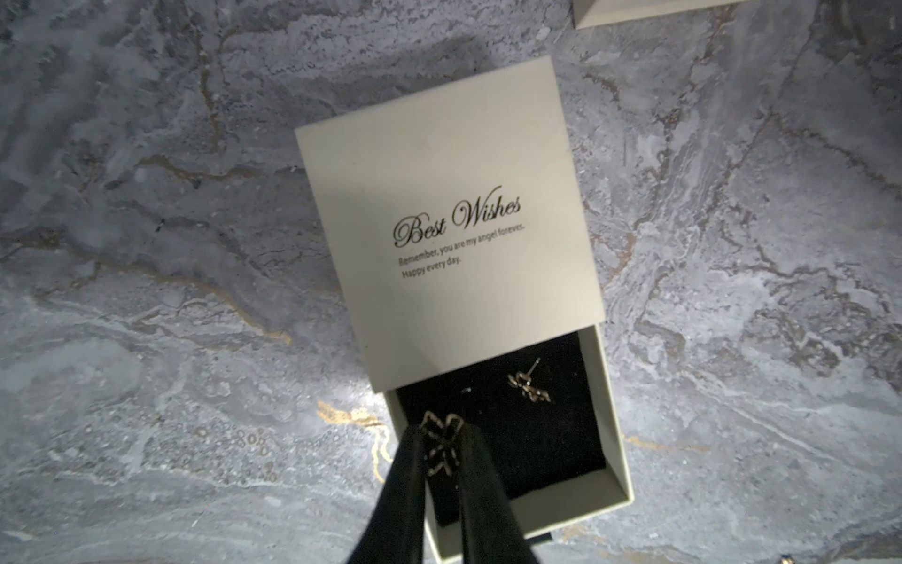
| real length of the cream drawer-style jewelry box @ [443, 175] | 6 inches |
